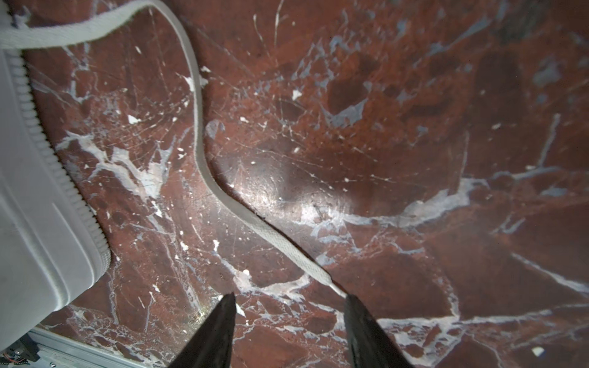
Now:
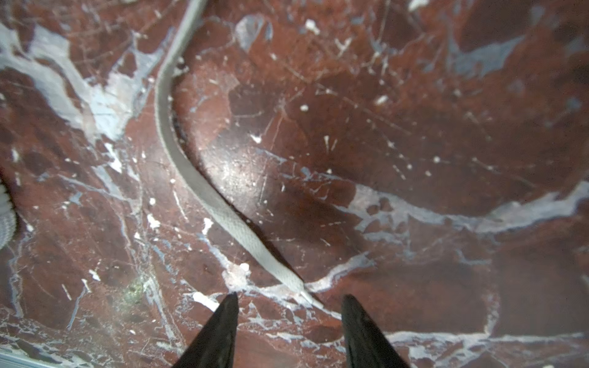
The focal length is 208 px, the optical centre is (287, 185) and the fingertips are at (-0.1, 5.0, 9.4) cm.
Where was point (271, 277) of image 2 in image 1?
[266, 279]
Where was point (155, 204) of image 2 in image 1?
[183, 234]
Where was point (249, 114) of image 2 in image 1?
[224, 172]
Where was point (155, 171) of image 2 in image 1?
[180, 213]
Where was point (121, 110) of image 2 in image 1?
[157, 181]
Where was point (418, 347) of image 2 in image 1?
[401, 333]
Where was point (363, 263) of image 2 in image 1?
[326, 261]
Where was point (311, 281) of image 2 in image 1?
[294, 279]
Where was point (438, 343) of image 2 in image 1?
[417, 328]
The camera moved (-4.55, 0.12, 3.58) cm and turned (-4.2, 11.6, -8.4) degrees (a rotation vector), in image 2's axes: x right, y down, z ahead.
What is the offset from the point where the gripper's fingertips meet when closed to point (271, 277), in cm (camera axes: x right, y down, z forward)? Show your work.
Match in image 1: (266, 279)
Lens distortion: small
Corrected for the turn = (266, 279) rotated by (4.2, -11.6, 8.4) degrees = (210, 258)
Shift in x = 210 − 271 = -61 px
Pixels from centre = 210 − 287 = -77 px
Depth = (focal length × move right − pixels from centre × move ahead) ÷ shift = (208 × (-4.55) − (-77) × 3.58) ÷ (-61) = (-946.4 − (-275.66)) ÷ (-61) = -670.74 ÷ (-61) = 11.0 cm
Right of the camera ≈ -0.8 cm
Down from the camera ≈ 4.6 cm
Offset = (right, down, depth) − fingertips = (-0.8, 4.6, 11.0) − (-0.1, 5.0, 9.4) = (-0.7, -0.4, 1.6) cm
If I closed now, would that point be between the fingertips? no
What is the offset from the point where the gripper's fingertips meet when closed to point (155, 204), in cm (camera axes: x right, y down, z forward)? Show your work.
Match in image 1: (183, 234)
Lens distortion: small
Corrected for the turn = (183, 234) rotated by (4.2, -11.6, 8.4) degrees = (119, 203)
Shift in x = 119 − 155 = -36 px
Pixels from centre = 119 − 287 = -168 px
Depth = (focal length × move right − pixels from centre × move ahead) ÷ shift = (208 × (-4.55) − (-168) × 3.58) ÷ (-36) = (-946.4 − (-601.44)) ÷ (-36) = -344.96 ÷ (-36) = 9.6 cm
Right of the camera = (x − centre x) × depth ÷ focal length = (155 − 287) × 9.6 ÷ 208 = -6.1 cm
Down from the camera = (y − centre y) × depth ÷ focal length = (204 − 185) × 9.6 ÷ 208 = 0.9 cm
Offset = (right, down, depth) − fingertips = (-6.1, 0.9, 9.6) − (-0.1, 5.0, 9.4) = (-6.0, -4.1, 0.2) cm
If I closed now, would that point be between the fingertips? no
